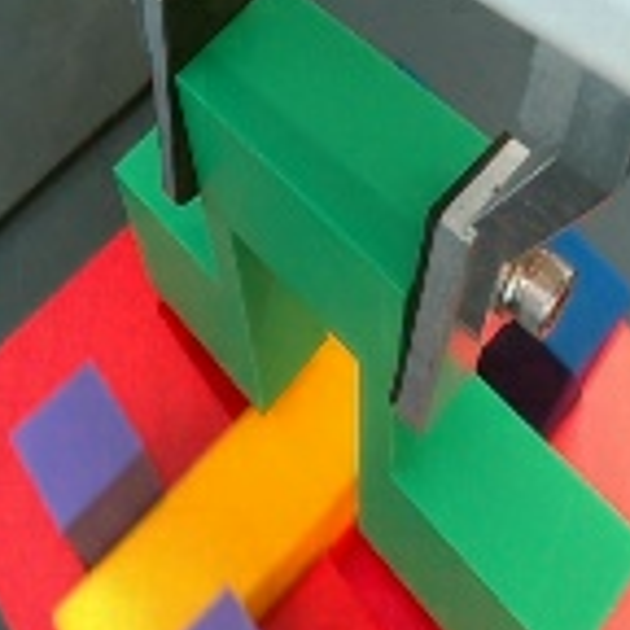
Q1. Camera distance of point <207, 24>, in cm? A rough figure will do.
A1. 15 centimetres

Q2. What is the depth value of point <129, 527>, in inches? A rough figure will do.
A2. 9 inches

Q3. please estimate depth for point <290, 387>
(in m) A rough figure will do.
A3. 0.23 metres

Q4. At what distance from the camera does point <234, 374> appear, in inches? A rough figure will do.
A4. 9 inches

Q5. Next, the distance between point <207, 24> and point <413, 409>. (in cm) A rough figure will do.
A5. 8 centimetres

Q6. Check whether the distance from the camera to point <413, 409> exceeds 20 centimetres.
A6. No

